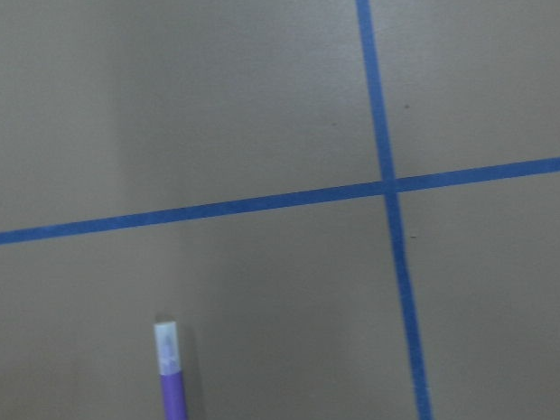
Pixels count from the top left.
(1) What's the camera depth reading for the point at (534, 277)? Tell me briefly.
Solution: I'd estimate 295 millimeters.
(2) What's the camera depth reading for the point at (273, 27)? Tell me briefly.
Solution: I'd estimate 324 millimeters.
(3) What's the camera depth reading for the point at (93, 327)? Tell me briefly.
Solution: I'd estimate 328 millimeters.
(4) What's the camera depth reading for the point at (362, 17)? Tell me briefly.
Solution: I'd estimate 317 millimeters.
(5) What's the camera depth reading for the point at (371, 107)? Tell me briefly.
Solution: I'd estimate 313 millimeters.
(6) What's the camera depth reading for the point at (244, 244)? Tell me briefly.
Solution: I'd estimate 318 millimeters.
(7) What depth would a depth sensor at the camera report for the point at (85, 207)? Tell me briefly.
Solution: It's 333 millimeters away.
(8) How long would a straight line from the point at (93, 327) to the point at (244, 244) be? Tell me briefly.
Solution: 137 millimeters or so.
